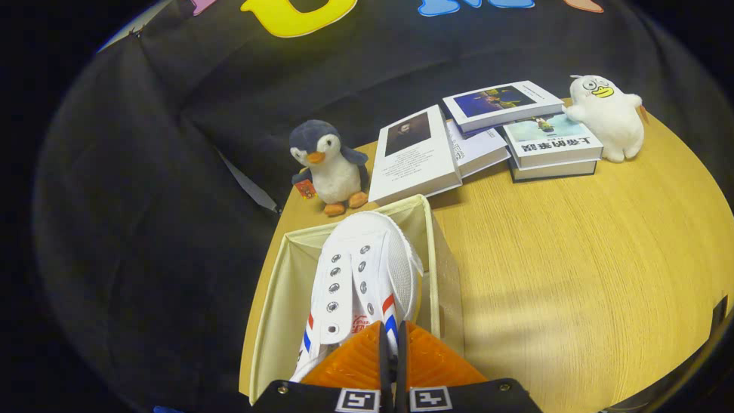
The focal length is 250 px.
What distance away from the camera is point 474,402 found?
49 millimetres

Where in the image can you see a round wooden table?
(581, 277)

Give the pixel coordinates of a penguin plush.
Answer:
(330,165)

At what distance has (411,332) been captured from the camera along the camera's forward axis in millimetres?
116

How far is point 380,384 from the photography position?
0.072 m

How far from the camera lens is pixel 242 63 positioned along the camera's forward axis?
559mm

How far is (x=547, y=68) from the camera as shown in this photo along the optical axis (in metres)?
0.370

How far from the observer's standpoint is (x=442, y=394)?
0.187 feet

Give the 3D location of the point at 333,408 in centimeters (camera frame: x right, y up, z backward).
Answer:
(-1.3, -7.1, -5.1)

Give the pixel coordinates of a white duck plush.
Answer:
[609,120]

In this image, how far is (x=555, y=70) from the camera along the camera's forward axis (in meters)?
0.364

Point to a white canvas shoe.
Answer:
[362,277]

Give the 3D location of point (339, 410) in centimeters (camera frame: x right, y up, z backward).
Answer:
(-1.1, -7.1, -5.1)

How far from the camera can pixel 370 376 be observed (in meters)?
0.078

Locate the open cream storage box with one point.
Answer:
[276,308]
